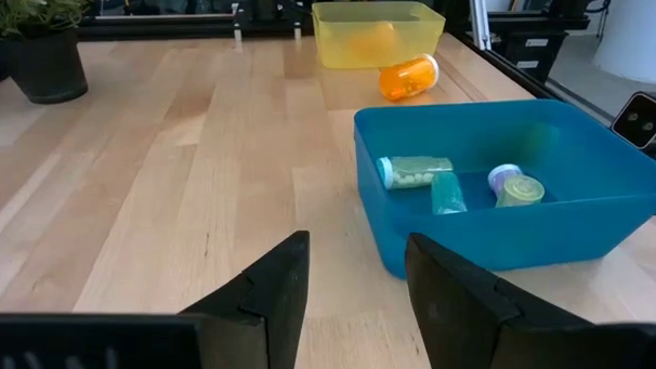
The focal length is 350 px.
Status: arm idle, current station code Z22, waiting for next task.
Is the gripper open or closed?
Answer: The gripper is open.
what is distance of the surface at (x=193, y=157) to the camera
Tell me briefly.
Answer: Roughly 34.2 centimetres from the viewpoint.
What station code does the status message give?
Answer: Station code Z22
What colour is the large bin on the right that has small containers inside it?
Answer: The large bin is blue.
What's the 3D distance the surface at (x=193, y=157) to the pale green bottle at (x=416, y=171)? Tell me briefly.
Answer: Around 21.1 centimetres.
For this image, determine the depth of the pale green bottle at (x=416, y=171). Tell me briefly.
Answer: Maybe 29.2 centimetres.
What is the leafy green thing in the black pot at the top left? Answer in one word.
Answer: Plant
